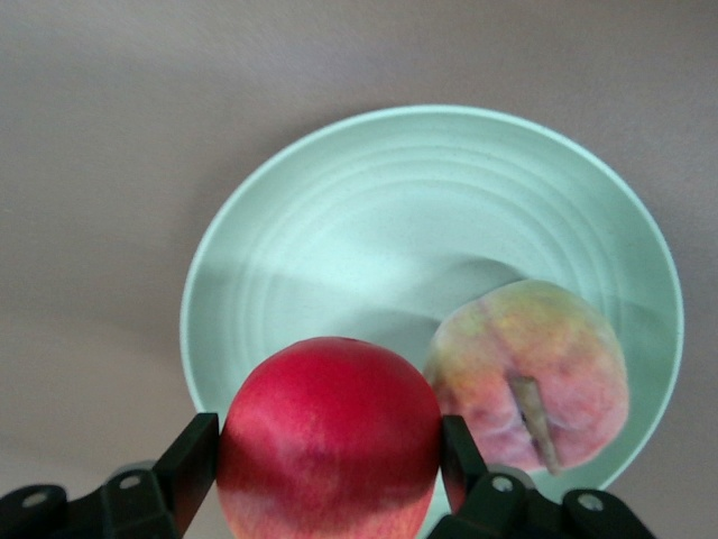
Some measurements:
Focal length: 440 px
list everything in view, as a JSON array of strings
["round red fruit", "pinkish-yellow fruit with a stem", "pale green plate", "black gripper fingers", "grey-brown surface"]

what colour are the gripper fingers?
black

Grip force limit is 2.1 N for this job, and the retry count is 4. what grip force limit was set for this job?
2.1 N

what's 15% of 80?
15% of 80 is 12.

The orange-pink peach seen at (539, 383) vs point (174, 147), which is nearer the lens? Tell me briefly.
The orange-pink peach seen at (539, 383) is nearer the lens.

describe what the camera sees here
A black gripper has its fingers either side of a round red fruit, with a pinkish-yellow fruit on a pale green plate behind it on a plain surface.

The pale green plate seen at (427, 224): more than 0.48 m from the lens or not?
No.

